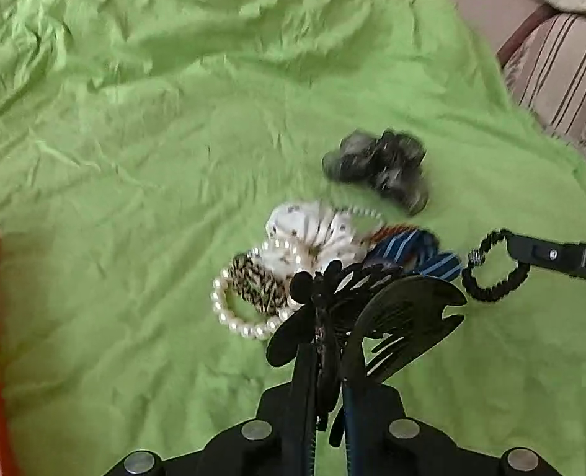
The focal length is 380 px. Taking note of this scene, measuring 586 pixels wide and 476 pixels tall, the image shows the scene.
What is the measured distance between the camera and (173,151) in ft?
1.14

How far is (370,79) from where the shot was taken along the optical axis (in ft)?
1.81

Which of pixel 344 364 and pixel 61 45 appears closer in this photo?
pixel 344 364

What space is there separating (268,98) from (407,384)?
0.40m

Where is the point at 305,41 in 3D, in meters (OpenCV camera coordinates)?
(0.012, -0.288, 0.508)

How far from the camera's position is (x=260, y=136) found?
0.40 meters

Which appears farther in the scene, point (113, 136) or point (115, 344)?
point (113, 136)

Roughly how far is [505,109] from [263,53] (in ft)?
1.52

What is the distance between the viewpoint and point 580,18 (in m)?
0.50

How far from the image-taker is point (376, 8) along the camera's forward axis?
0.55m

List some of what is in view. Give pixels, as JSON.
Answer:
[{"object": "black beaded bracelet", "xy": [489, 269]}, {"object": "black butterfly hair clip", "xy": [365, 313]}, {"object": "blue striped scrunchie", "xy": [421, 254]}, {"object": "pearl bracelet", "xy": [239, 324]}]

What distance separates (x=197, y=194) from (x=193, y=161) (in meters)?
0.05

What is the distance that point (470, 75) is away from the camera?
21.77 inches

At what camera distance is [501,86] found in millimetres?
633

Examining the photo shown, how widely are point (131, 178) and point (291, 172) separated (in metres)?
0.15

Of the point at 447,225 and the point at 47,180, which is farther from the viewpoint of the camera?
the point at 447,225

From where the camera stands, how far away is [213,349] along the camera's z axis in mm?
208

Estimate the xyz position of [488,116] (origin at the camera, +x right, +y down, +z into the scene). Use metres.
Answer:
(0.303, -0.196, 0.524)
